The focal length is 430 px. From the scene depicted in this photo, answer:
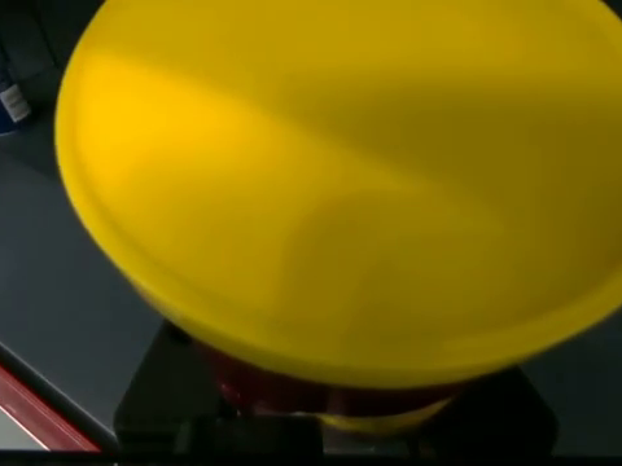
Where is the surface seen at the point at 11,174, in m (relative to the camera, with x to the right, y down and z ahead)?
(-0.295, -0.058, 0.395)

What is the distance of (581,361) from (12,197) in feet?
1.611

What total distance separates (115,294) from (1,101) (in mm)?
256

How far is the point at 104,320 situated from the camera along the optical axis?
30.6 centimetres

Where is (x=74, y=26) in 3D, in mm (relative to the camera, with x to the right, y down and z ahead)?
(-267, -234, 459)

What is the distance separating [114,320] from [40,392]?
2.57 inches

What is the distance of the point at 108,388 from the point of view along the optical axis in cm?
27.3

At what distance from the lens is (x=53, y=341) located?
291 millimetres

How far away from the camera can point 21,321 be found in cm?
29.8

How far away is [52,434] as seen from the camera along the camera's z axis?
0.842ft

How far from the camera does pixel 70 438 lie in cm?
25.3

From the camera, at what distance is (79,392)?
27.0cm

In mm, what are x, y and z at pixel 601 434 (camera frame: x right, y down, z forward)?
(185, 129, 289)

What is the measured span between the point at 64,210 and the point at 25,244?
4.5 cm

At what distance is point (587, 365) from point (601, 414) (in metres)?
0.035

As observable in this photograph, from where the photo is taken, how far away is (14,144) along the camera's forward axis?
422mm

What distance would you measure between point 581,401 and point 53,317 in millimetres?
376

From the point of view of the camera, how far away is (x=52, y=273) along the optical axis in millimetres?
328
